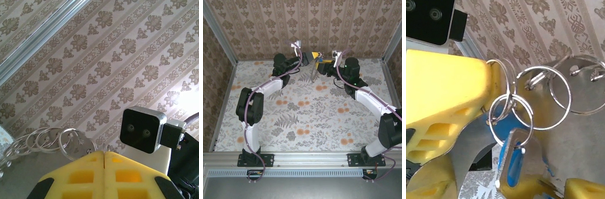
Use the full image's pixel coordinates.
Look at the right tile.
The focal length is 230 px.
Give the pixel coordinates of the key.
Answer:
(520, 176)

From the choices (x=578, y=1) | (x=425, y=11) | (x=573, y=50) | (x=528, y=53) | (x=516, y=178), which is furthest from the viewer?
(x=528, y=53)

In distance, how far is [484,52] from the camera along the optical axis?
0.78 meters

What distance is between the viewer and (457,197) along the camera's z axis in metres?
0.09

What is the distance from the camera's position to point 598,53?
1.545 feet

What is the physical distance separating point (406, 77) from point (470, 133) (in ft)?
0.12

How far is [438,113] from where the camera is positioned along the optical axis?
0.273 feet

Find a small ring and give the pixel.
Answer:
(509, 112)

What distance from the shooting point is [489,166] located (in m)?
0.16

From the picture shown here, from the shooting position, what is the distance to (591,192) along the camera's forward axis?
0.247 ft

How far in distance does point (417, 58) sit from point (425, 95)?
0.056 feet

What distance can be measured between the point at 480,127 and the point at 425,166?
34 millimetres

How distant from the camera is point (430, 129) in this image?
0.302 feet

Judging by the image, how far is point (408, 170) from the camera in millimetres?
115

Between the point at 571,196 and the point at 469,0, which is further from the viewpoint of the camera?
the point at 469,0

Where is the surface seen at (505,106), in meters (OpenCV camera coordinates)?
(0.000, 0.003, 0.084)

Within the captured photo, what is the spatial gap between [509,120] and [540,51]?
0.52 metres

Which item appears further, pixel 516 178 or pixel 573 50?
pixel 573 50

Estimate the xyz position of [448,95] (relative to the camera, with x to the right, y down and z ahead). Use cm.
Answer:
(-2.1, -0.2, 8.4)
